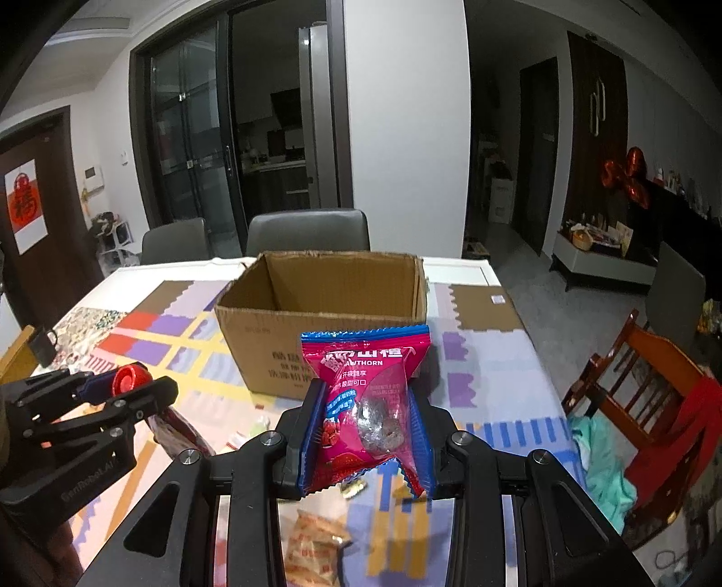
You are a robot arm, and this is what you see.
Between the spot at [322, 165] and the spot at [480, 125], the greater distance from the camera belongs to the spot at [480, 125].
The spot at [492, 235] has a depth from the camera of 285 centimetres.
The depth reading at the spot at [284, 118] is 295 centimetres.
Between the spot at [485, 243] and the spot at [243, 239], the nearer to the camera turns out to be the spot at [243, 239].
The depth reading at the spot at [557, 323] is 157 centimetres.
